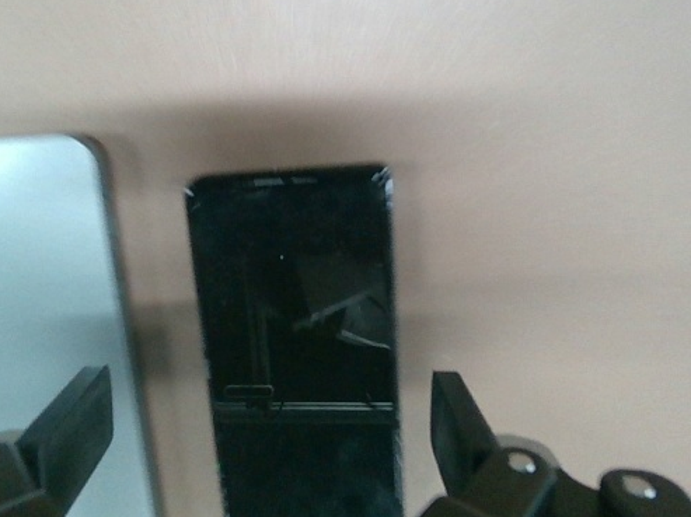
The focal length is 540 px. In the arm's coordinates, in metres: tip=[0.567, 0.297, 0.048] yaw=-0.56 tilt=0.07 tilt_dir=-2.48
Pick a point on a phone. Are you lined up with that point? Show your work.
Phone: pixel (292, 324)
Where the gripper would land: (285, 331)
Gap right in the image ≈ 0.003 m
Gap up in the image ≈ 0.003 m
Image right, in the arm's axes = (cos(yaw), sin(yaw)) = (cos(-0.56), sin(-0.56)) = (0.847, -0.531)
Image up, in the arm's axes = (-sin(yaw), cos(yaw)) = (0.531, 0.847)
Move = gap right · image right + gap up · image up = 0.003 · (0.847, -0.531) + 0.003 · (0.531, 0.847) = (0.004, 0.001) m
Target = tip + move = (0.567, 0.297) + (0.004, 0.001) = (0.571, 0.298) m
Length of the move = √(0.004² + 0.001²) = 0.004 m
Lined up (within 0.02 m)? 0.004 < 0.02, so yes
